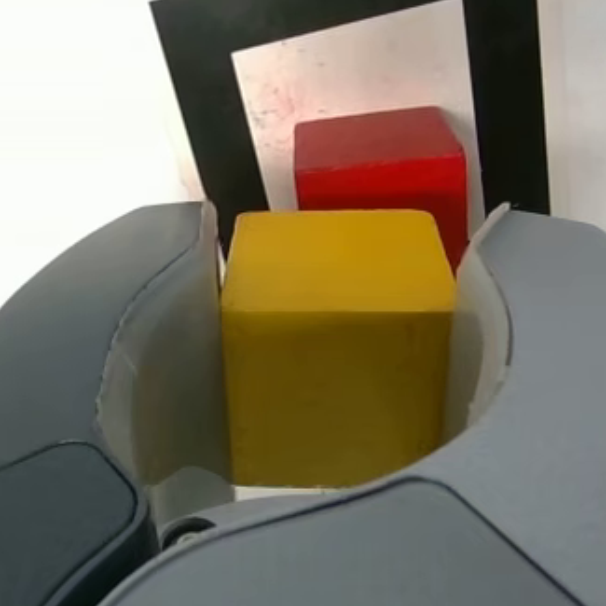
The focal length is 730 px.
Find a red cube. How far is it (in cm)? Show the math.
Position in the image: (381, 159)
Edges: (297, 186), (467, 186)
Size in the image = 467 - 297 = 170 px
Real size ≈ 3.8 cm
Depth = focal length · real size / size in the image = 730 · 3.8 / 170 = 16.3 cm
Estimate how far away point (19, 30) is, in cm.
20.1
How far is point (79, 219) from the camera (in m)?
0.227
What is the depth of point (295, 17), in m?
0.192
